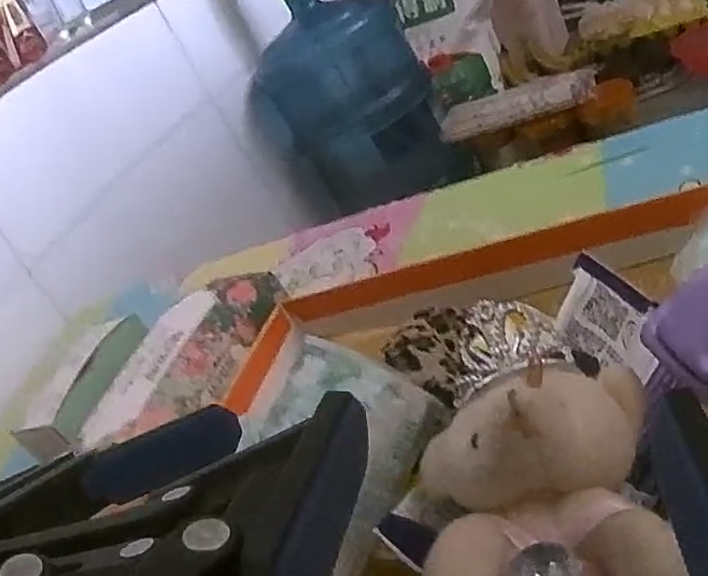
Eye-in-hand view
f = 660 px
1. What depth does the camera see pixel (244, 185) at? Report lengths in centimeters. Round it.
106
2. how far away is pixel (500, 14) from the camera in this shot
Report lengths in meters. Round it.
1.33
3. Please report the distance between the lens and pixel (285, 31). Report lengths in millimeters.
1063
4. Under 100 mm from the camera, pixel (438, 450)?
No
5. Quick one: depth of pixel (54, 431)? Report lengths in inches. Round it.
13
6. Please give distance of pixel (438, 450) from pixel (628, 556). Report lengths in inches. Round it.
2
